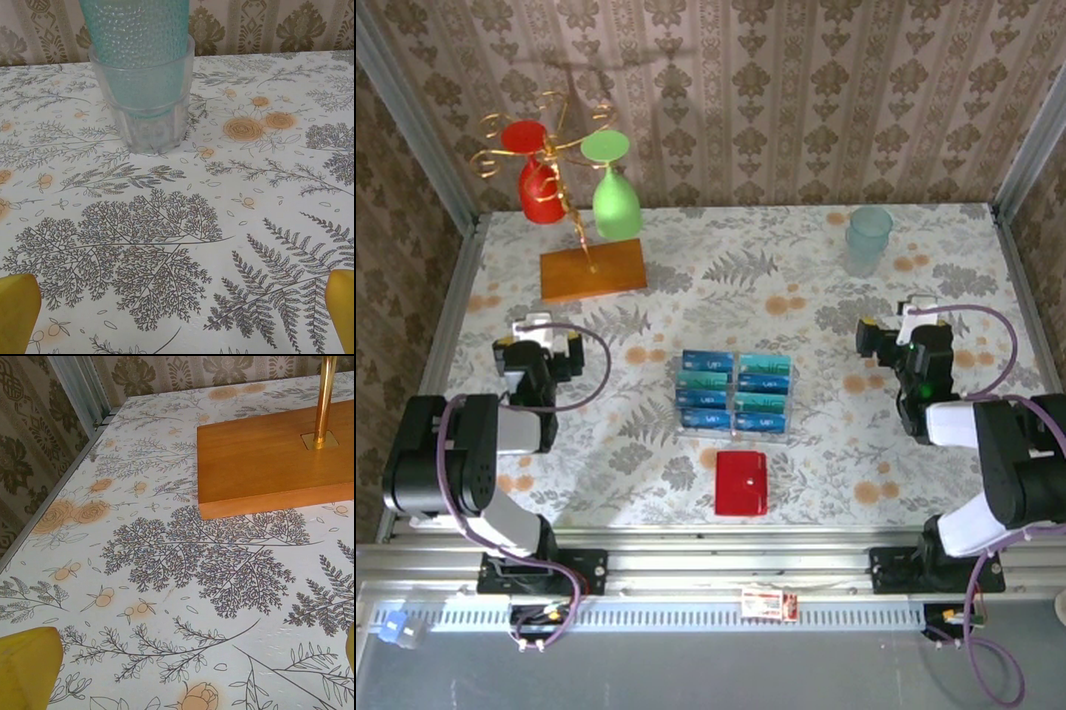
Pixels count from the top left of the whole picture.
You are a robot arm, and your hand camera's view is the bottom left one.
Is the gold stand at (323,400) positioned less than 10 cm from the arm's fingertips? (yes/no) no
